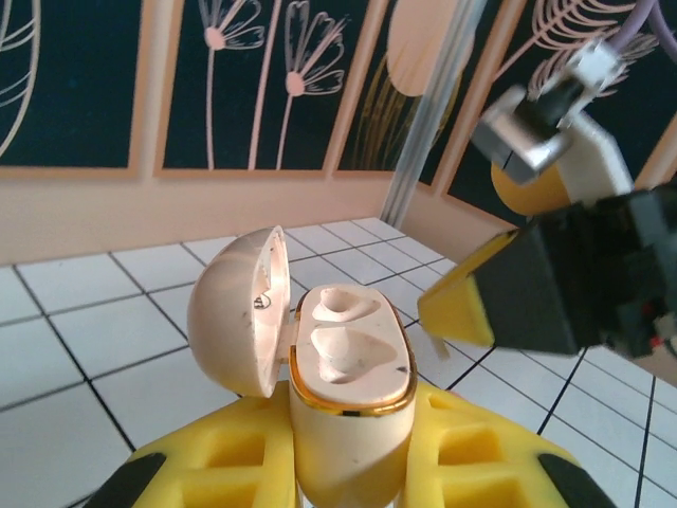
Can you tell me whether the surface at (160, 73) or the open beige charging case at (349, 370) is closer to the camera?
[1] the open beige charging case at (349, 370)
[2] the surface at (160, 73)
[1]
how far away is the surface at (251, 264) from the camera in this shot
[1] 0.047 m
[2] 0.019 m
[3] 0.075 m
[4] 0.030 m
[3]
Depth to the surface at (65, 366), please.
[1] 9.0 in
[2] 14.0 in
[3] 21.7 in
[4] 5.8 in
[2]
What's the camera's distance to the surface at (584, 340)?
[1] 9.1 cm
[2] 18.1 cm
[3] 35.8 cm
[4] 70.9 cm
[2]
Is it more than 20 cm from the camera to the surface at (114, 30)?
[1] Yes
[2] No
[1]
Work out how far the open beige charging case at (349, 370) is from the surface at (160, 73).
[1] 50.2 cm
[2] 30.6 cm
[1]
